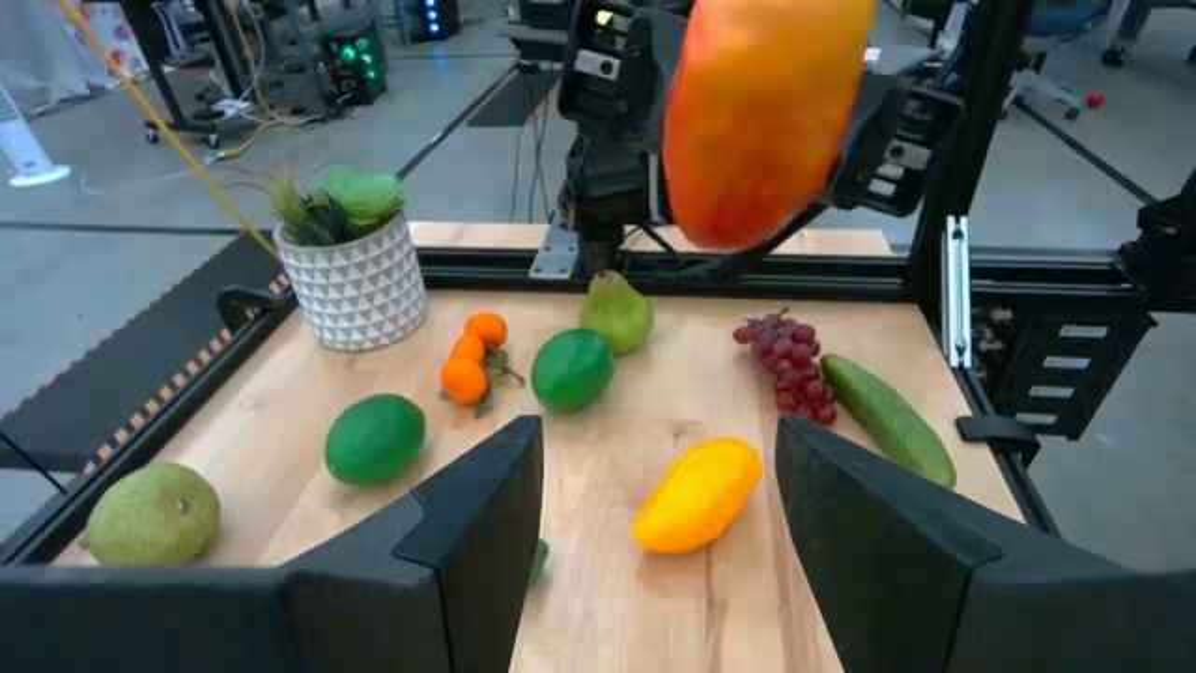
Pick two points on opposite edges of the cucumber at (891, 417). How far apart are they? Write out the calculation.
Actual size ~ 3.9 cm
Edge pixels: (871, 436), (907, 404)
Size in pixels = sqrt((907 - 871)**2 + (436 - 404)**2) = 48 px
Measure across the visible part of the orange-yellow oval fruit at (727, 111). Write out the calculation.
Actual size ~ 5.5 cm
Edge pixels: (667, 100), (841, 134)
Size in pixels = sqrt((841 - 667)**2 + (134 - 100)**2) = 177 px
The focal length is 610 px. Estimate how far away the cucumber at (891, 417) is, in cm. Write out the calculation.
Distance = focal length * actual size / size in pixels = 610 * 3.9 / 48 = 49.6 cm
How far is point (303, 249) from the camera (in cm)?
57.6
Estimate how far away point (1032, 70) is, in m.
3.980
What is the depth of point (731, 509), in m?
0.422
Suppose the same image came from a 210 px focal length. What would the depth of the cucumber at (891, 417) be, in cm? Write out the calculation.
Distance = focal length * actual size / size in pixels = 210 * 3.9 / 48 = 17.1 cm
